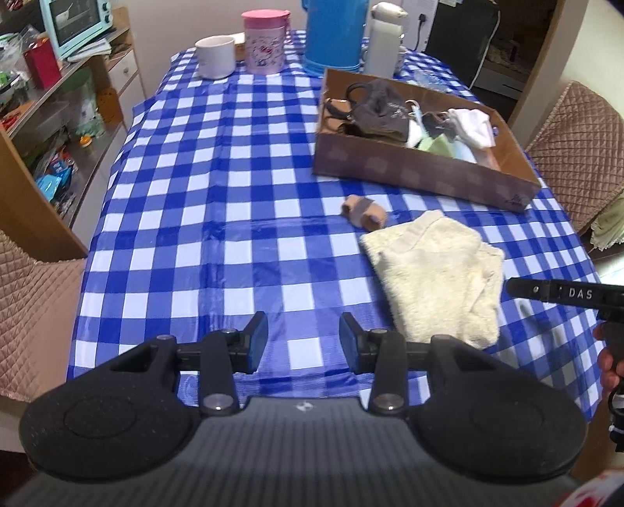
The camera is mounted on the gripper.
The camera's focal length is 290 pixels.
Give the 3D coordinates of the white mug relative to the camera origin, in inches, with the axis convention x right, y down, z forward.
Answer: (-7.0, -15.0, 18.5)
Please state where the white flask is relative to the camera as three numbers (x, y, z) in inches, using axes x right, y down, z forward.
Answer: (6.5, -16.5, 18.2)
Measured from the camera, what are the coordinates of the blue thermos along x right, y down, z forward? Please use inches.
Answer: (2.4, -16.8, 18.4)
